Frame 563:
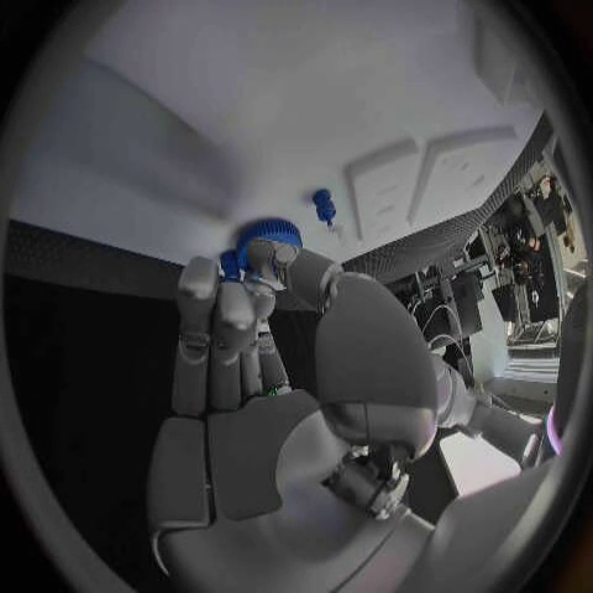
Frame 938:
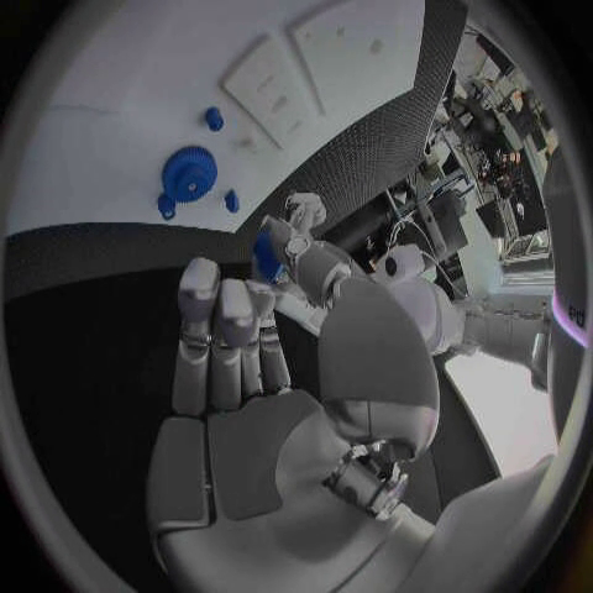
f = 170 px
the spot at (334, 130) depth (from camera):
193mm
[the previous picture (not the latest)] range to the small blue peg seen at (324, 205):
108mm
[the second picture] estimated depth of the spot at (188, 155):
119mm
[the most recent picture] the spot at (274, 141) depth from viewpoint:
170mm
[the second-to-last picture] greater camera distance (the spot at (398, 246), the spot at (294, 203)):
The spot at (398, 246)
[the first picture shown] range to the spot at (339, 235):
171mm
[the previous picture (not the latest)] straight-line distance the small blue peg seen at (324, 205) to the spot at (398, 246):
229mm
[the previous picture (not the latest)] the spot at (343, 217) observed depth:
148mm
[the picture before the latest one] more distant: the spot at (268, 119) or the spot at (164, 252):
The spot at (164, 252)
